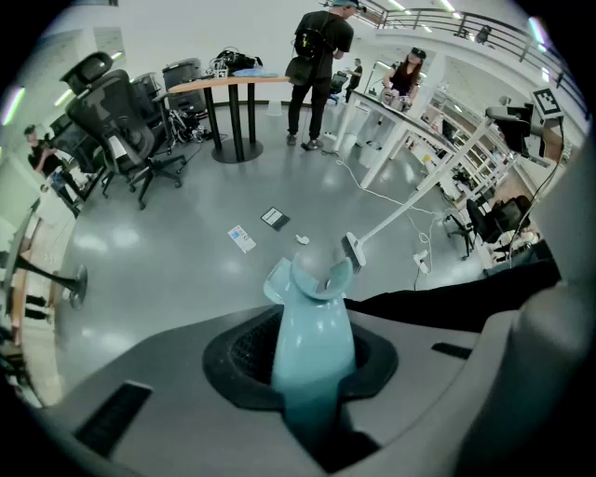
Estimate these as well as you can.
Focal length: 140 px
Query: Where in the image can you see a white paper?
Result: column 242, row 238
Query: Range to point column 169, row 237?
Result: 85.4 cm
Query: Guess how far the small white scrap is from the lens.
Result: 98.7 cm
